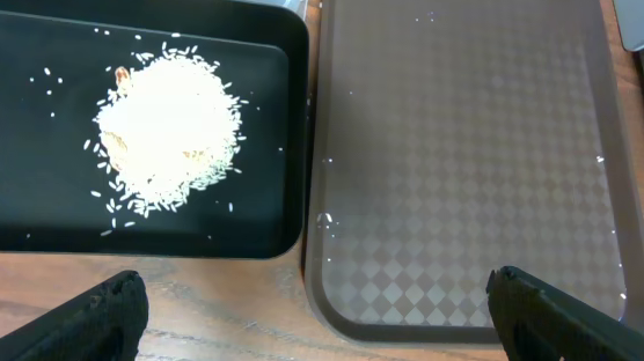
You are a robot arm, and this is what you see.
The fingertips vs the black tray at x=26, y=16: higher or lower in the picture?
lower
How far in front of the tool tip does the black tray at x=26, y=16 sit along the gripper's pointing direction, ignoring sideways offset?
~9 inches
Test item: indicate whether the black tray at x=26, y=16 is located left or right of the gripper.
left
